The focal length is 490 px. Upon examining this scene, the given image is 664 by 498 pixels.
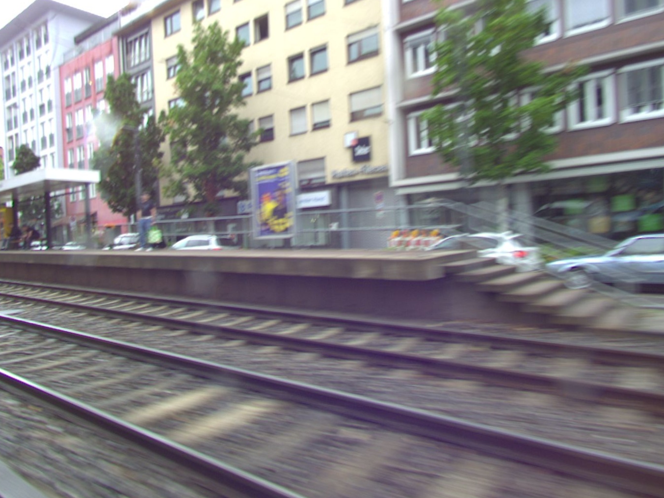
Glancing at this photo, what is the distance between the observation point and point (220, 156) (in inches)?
989

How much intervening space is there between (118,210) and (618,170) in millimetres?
25309

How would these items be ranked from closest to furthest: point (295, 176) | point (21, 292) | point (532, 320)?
point (532, 320)
point (295, 176)
point (21, 292)

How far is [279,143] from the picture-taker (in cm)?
2592

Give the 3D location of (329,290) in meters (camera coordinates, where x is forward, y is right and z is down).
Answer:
(9.70, -0.06, 0.80)

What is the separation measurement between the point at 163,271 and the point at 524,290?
911 centimetres

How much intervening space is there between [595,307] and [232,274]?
284 inches

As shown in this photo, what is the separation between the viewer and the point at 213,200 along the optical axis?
933 inches

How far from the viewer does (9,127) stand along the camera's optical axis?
45965mm

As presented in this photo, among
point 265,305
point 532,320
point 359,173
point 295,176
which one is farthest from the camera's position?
point 359,173

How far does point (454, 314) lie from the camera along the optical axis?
8.23m

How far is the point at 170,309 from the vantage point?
32.6ft

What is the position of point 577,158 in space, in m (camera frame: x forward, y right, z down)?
(17.10, 8.11, -2.93)

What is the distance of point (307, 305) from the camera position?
9.90m

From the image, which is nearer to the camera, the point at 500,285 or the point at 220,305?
the point at 500,285

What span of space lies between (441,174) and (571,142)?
4.48 meters

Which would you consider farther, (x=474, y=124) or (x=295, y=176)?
(x=474, y=124)

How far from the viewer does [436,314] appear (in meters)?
8.46

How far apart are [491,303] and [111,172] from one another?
26.1 m

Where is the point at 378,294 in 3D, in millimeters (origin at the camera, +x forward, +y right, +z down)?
(9091, 831, 803)

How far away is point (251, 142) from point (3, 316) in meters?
17.1

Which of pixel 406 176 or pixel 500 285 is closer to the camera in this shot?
pixel 500 285

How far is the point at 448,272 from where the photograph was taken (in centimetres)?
831
